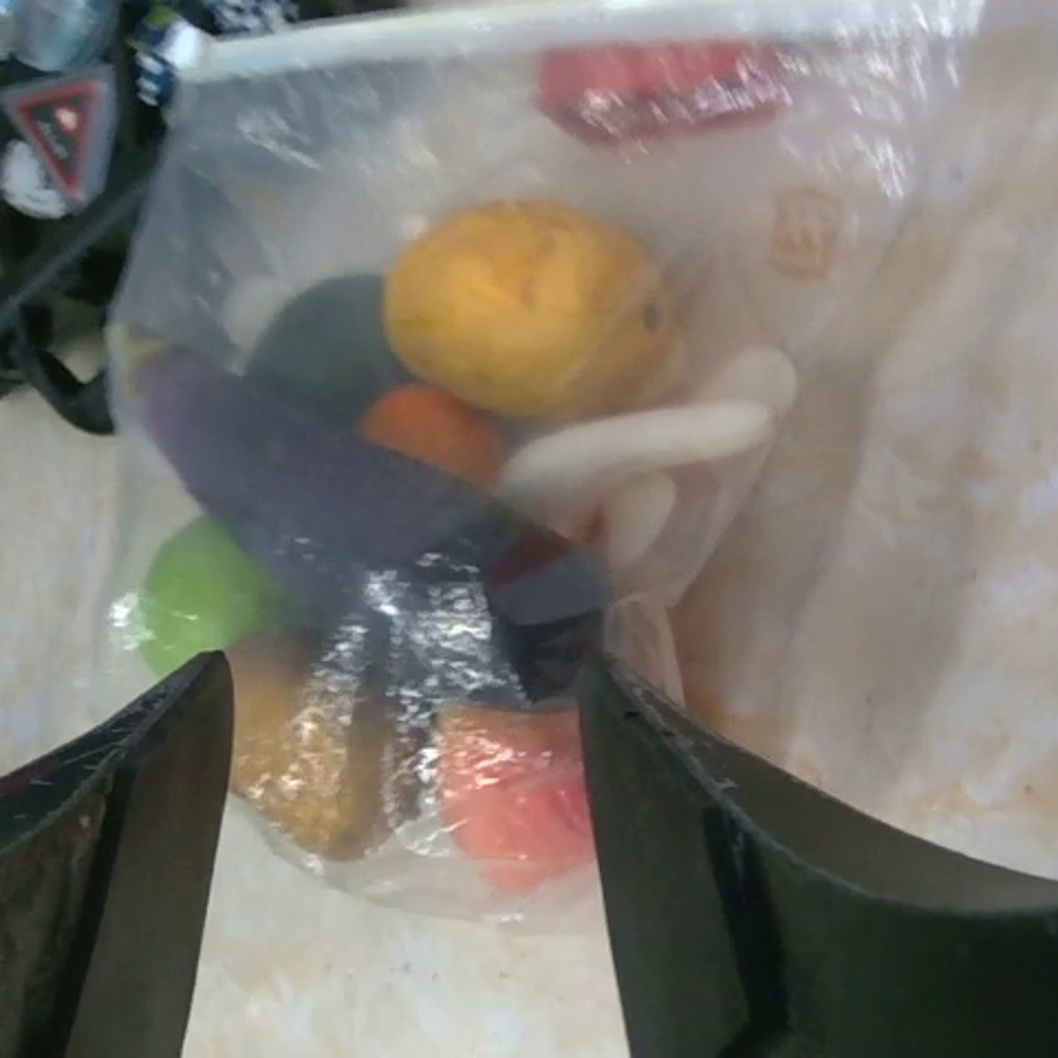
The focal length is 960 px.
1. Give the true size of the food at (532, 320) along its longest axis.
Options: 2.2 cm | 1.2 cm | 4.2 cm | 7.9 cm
7.9 cm
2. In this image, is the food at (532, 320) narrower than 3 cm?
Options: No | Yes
No
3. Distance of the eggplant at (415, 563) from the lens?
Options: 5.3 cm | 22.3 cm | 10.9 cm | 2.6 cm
22.3 cm
